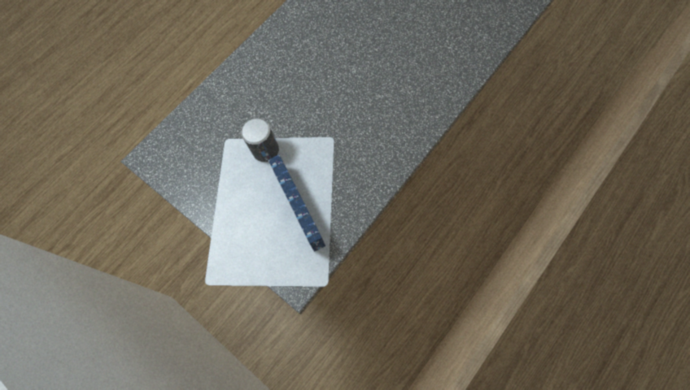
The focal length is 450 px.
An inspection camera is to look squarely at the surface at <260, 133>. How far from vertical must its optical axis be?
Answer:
1°
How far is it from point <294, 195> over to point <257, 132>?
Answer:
7 inches
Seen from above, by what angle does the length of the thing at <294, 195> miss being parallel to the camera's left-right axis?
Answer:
63°
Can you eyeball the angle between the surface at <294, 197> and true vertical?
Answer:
90°
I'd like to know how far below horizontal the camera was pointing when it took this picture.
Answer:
68°
